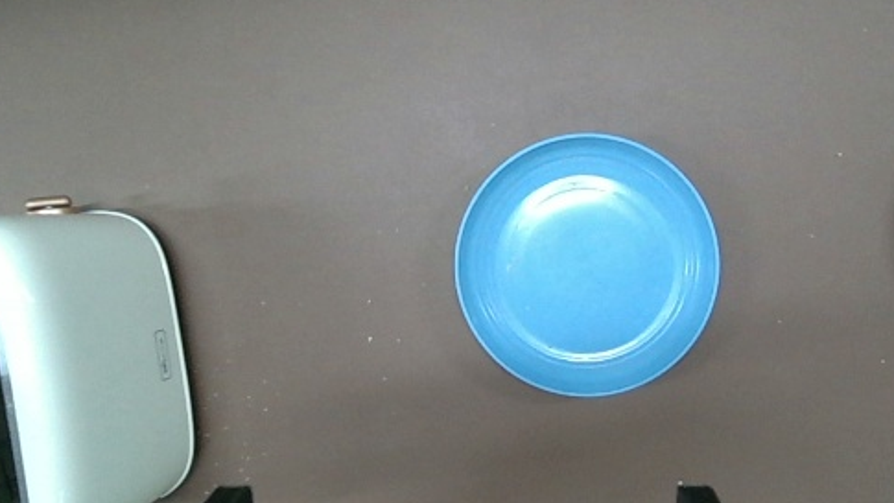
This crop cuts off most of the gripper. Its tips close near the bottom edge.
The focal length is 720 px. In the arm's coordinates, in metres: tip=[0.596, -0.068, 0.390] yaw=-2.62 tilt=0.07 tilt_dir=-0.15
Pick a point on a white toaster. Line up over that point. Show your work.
White toaster: pixel (50, 341)
Where the gripper would land: (527, 287)
Offset right in the picture ≈ -0.279 m
Offset up in the picture ≈ -0.012 m
Picture right, in the arm's axes = (cos(yaw), sin(yaw)) = (cos(-2.62), sin(-2.62)) = (-0.867, -0.498)
Picture up, in the arm's axes = (-sin(yaw), cos(yaw)) = (0.498, -0.867)
Move = offset right × picture right + offset up × picture up = -0.279 × (-0.867, -0.498) + (-0.012) × (0.498, -0.867) = (0.236, 0.149) m
New position = tip + move = (0.596, -0.068) + (0.236, 0.149) = (0.832, 0.081) m
Distance to move = √(0.236² + 0.149²) = 0.279 m
Lined up already (within 0.02 m)? 0.279 ≥ 0.02, so no
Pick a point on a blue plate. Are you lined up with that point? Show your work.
Blue plate: pixel (587, 258)
Where the gripper would land: (527, 287)
Offset right in the picture ≈ 0.046 m
Offset up in the picture ≈ 0.022 m
Picture right, in the arm's axes = (cos(yaw), sin(yaw)) = (cos(-2.62), sin(-2.62)) = (-0.867, -0.498)
Picture up, in the arm's axes = (-sin(yaw), cos(yaw)) = (0.498, -0.867)
Move = offset right × picture right + offset up × picture up = 0.046 × (-0.867, -0.498) + 0.022 × (0.498, -0.867) = (-0.029, -0.042) m
New position = tip + move = (0.596, -0.068) + (-0.029, -0.042) = (0.567, -0.110) m
Distance to move = √((-0.029)² + (-0.042)²) = 0.051 m
Lined up (within 0.02 m)? 0.051 ≥ 0.02, so no
